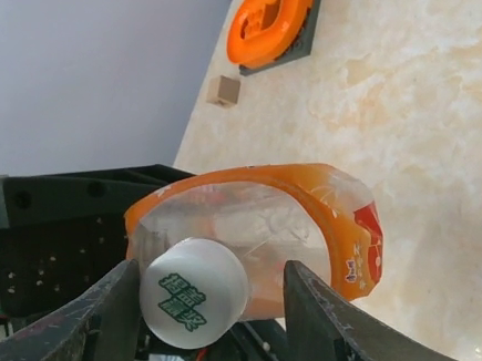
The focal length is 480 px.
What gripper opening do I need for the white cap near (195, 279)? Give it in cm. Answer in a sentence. The white cap near (195, 279) is roughly 3.2 cm across.
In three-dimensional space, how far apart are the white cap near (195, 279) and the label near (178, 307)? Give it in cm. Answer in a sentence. distance from the white cap near (195, 279) to the label near (178, 307) is roughly 1.0 cm
